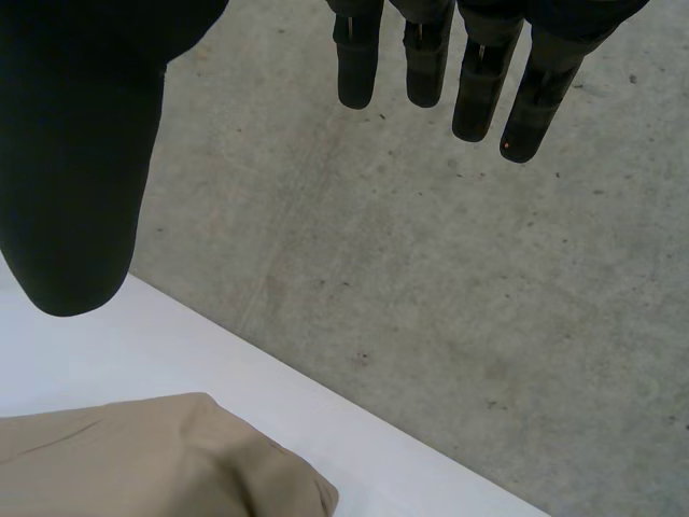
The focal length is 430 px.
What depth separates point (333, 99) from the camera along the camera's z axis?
66.3cm

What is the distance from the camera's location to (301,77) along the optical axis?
2.208 feet

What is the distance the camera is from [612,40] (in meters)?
0.561

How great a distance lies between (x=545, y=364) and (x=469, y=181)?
0.288 metres

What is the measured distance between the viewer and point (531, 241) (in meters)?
0.605

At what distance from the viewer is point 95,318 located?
0.582 metres

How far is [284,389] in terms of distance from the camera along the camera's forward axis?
62.8 cm

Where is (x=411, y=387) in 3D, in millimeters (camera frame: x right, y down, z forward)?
(111, 206, 662)

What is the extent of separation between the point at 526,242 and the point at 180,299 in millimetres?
580

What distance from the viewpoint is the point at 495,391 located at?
0.631 meters

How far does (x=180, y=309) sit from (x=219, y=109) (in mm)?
347

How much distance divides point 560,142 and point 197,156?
571 mm

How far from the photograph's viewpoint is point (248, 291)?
0.722m

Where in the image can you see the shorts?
[151,458]

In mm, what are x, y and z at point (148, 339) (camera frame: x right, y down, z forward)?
(-270, 119, 592)
